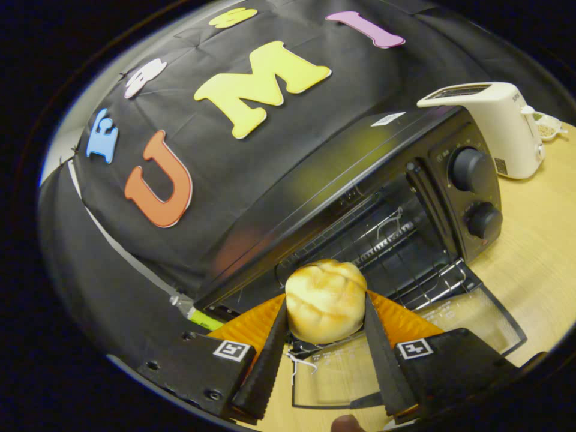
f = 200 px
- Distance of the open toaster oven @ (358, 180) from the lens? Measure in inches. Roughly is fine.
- 4 in or so.
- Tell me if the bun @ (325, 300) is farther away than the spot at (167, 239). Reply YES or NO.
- NO.
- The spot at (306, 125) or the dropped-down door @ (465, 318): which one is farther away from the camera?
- That's the spot at (306, 125).
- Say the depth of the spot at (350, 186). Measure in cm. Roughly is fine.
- It's about 12 cm away.
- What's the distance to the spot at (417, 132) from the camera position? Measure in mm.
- The depth is 95 mm.
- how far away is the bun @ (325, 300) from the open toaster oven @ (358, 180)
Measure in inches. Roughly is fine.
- Straight line: 4 in.
